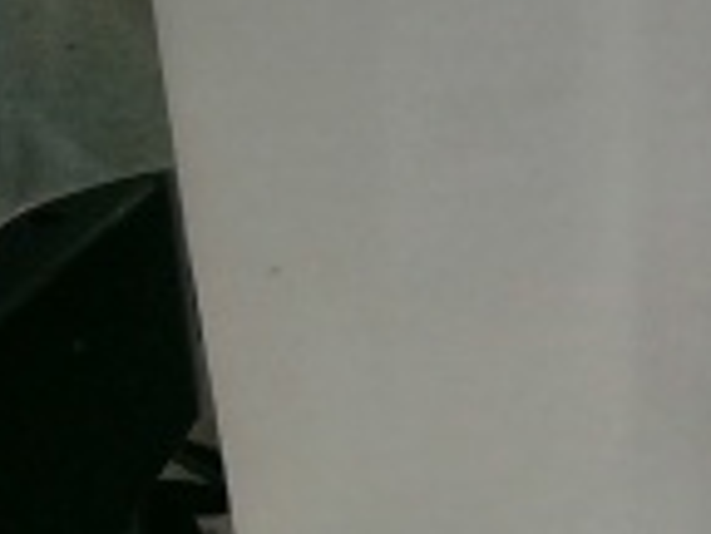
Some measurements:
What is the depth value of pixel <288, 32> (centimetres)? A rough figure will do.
around 24 centimetres

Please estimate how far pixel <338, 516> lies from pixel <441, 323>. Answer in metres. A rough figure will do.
around 0.06 metres

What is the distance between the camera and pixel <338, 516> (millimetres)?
around 272 millimetres

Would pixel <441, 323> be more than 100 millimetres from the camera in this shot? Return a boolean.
true

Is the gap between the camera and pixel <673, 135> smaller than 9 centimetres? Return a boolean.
false

